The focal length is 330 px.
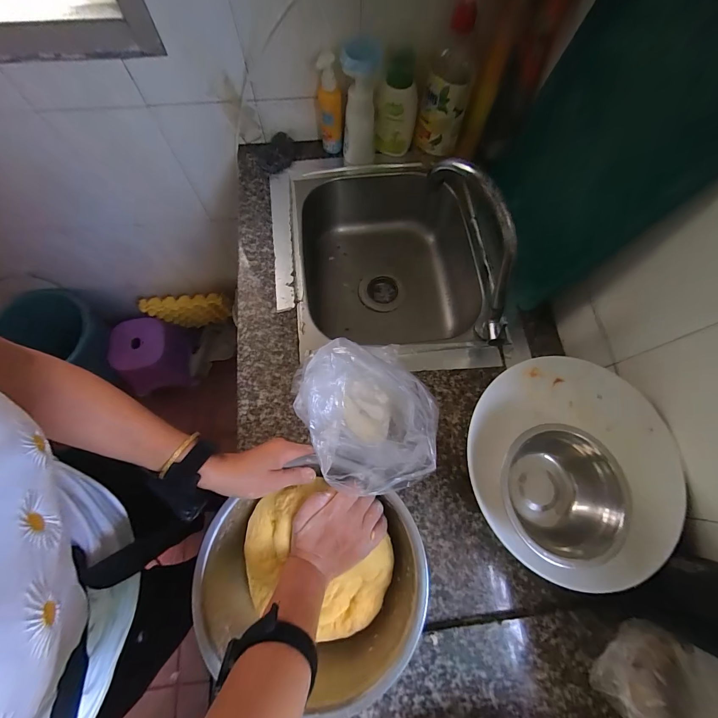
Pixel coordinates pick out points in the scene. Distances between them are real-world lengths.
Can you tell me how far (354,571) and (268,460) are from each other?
0.604ft

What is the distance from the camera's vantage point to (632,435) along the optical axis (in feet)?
1.31

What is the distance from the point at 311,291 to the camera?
781mm

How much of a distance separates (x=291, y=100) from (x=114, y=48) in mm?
291

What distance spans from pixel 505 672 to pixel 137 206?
3.829 feet

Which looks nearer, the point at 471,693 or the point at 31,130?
the point at 471,693

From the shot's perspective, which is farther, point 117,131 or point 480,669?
point 117,131

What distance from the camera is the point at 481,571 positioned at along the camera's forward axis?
0.46 m

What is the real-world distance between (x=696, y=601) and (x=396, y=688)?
13.36 inches

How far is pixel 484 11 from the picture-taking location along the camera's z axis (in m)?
0.48

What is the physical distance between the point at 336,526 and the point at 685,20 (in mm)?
661

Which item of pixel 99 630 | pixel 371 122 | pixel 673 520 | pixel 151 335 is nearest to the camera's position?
pixel 99 630

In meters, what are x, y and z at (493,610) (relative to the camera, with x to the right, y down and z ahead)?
(0.183, 0.342, 0.446)

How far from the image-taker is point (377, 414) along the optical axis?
494mm

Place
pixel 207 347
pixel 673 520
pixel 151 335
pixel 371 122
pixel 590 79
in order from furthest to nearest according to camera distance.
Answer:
1. pixel 207 347
2. pixel 151 335
3. pixel 371 122
4. pixel 590 79
5. pixel 673 520

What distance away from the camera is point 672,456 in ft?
1.27

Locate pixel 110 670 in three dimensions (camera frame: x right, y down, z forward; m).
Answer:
(-0.258, 0.324, 0.340)

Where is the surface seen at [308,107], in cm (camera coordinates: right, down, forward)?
(-9.7, -48.1, 62.8)

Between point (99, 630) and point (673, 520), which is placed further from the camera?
point (673, 520)

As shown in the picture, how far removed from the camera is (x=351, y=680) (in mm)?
363

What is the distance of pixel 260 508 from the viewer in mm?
420

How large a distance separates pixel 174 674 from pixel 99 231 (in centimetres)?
135.3

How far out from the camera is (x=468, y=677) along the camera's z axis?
41.1cm
